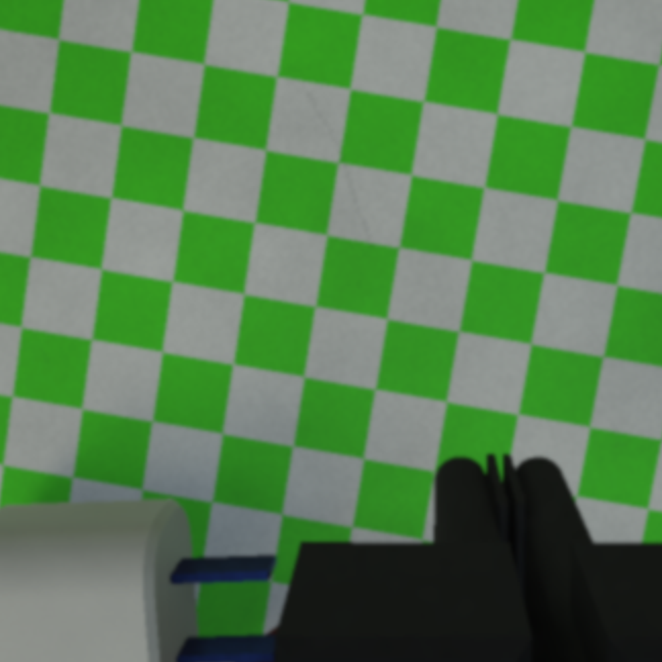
Measure how far the plug seen at x=95, y=593 is from the gripper's fingertips. (Unit: centimetres) Just the number. 6.4
What's the camera's distance to the spot at x=613, y=364 in centimetres? Just the number. 17.3
To center the gripper on the spot at x=272, y=591, go left or right? left
What move in the gripper's own frame would carry the fingertips to the spot at x=225, y=74 in centimetres? left: 3.8, then up: 5.6, then forward: 5.1
By how much should the gripper move forward to bring its tips level with the spot at x=272, y=591 in centimetres? Just the number. 5.2
Before approaching the spot at x=613, y=364, how far must I move horizontally and vertically to be lined up in centimetres? right: 2.2, then up: 1.1
